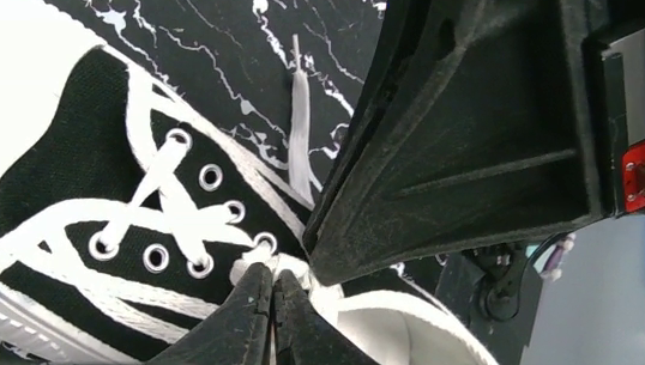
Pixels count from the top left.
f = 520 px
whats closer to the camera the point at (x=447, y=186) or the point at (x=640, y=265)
the point at (x=447, y=186)
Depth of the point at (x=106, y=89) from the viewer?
15.4 cm
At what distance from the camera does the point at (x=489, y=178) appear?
14.2 cm
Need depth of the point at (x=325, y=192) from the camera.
16.1 cm
